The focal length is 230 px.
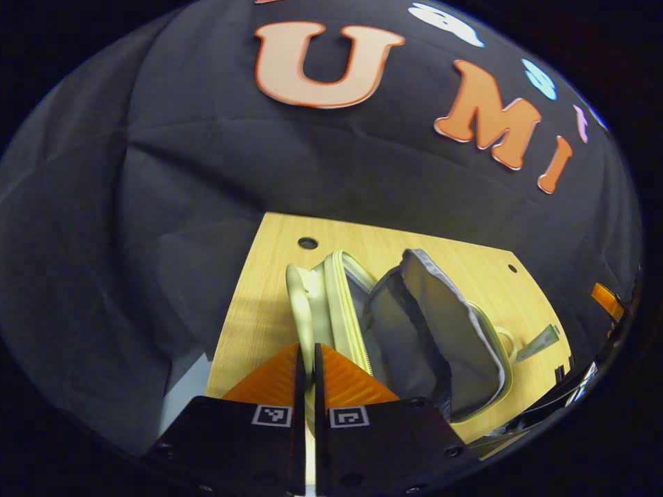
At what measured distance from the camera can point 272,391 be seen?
7.7 centimetres

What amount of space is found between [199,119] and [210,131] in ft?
0.167

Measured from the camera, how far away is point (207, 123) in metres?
0.405

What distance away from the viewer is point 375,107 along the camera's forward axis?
415 mm

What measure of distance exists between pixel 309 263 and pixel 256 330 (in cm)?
23.6

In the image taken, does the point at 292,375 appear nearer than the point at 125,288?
Yes

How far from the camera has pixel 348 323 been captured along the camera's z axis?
161 millimetres

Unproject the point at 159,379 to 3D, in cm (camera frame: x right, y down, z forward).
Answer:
(-77.1, 68.8, 60.1)

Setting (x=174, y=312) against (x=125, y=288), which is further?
(x=174, y=312)

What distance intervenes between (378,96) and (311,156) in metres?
0.252

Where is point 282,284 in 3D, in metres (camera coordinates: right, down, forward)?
(-0.100, 0.084, 0.436)

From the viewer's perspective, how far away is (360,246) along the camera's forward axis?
0.635 m

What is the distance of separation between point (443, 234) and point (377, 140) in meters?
0.477

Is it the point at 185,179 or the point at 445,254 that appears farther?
the point at 445,254

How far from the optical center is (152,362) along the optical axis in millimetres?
573

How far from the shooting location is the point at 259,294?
39.7cm

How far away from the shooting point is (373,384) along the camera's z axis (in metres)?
0.088

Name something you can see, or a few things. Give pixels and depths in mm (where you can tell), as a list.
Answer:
- tube [537, 342]
- handle [510, 339]
- table [255, 304]: 373 mm
- suitcase [395, 331]
